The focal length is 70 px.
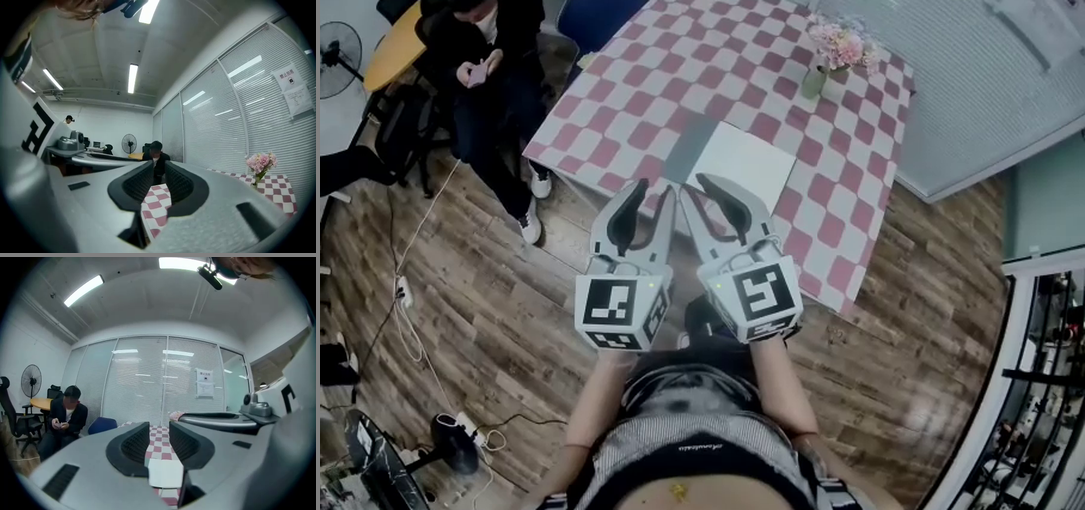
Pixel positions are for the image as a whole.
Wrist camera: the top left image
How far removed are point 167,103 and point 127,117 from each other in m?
2.15

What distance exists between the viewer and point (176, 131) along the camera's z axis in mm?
1817

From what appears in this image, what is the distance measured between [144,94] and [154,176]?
2934mm

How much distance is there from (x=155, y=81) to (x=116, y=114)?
240.6 cm

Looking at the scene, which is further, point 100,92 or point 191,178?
point 100,92

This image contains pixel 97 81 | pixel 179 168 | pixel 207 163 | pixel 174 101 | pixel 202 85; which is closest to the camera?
pixel 179 168

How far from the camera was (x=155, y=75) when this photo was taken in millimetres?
2679

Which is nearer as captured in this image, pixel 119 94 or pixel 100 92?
pixel 119 94

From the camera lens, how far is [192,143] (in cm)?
127.8

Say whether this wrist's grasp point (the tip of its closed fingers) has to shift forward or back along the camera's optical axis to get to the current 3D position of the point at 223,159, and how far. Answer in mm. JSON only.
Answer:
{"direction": "forward", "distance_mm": 601}

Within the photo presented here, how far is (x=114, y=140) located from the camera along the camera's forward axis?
119.14 inches

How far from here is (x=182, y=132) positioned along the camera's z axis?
60.88 inches

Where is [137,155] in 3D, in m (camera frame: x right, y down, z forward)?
(-0.593, 0.878, 1.945)

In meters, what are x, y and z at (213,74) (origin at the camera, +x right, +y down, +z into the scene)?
(0.889, -0.806, 0.903)

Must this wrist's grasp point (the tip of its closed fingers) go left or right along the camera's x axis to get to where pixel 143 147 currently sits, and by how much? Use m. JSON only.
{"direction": "left", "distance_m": 0.683}

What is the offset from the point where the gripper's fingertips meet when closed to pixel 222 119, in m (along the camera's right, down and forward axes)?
(0.855, -0.116, 0.692)

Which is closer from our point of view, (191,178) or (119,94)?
(191,178)

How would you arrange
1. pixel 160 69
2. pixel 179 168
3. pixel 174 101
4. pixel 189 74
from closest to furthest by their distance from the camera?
pixel 179 168 < pixel 189 74 < pixel 174 101 < pixel 160 69

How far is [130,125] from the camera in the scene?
3423 millimetres

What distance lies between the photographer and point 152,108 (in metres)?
3.58

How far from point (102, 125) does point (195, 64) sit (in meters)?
4.05

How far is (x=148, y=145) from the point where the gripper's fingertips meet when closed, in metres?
3.25

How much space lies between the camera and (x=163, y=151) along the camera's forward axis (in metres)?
2.39

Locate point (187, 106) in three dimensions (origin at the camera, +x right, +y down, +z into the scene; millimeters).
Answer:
(619, -384, 1489)

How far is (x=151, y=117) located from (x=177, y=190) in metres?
3.85

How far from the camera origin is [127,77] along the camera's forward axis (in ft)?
8.99

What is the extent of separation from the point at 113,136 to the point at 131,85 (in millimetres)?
2335
